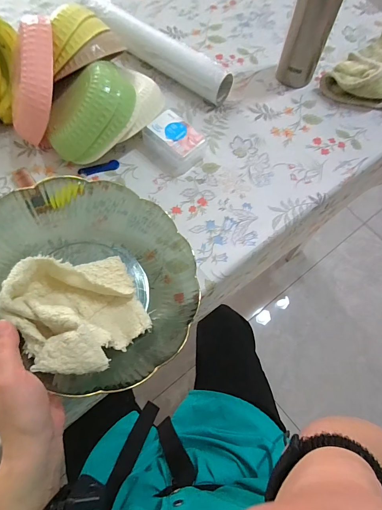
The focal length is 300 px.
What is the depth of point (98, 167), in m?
0.456
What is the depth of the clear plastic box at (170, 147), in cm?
46.0
